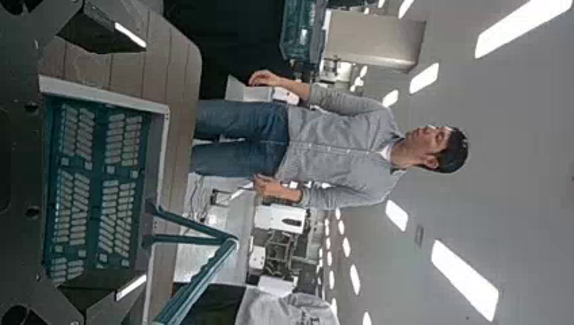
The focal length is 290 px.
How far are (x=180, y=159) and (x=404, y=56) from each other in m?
4.76

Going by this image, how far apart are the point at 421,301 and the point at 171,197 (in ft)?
11.48

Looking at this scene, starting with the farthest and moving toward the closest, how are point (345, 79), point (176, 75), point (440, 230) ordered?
1. point (345, 79)
2. point (440, 230)
3. point (176, 75)

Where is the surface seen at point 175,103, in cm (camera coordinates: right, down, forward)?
(-26.9, -14.9, 69.8)

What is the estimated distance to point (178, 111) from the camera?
2.348 feet

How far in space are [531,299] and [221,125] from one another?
239.7 cm

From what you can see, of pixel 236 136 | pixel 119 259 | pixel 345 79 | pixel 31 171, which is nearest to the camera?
pixel 31 171

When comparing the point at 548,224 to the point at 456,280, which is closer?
the point at 548,224

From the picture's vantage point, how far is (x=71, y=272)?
15.30 inches

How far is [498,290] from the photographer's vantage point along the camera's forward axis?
231.8 cm

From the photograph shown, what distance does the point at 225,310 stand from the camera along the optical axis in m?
1.73

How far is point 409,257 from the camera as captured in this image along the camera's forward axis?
147.59 inches

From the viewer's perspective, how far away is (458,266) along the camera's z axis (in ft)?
9.33

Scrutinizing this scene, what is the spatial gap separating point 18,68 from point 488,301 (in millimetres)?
3116

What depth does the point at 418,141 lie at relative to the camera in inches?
54.11

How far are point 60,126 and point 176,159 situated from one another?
0.36 meters

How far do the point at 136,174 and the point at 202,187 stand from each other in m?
2.72

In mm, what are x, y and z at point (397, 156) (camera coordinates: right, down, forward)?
(544, -48, 1466)

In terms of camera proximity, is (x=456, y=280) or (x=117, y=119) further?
(x=456, y=280)

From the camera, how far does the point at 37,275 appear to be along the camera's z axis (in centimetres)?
8.0

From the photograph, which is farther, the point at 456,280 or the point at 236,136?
the point at 456,280

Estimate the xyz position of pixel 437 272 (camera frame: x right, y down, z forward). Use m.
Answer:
(1.598, 1.146, 3.123)

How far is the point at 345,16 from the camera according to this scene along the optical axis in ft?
14.78
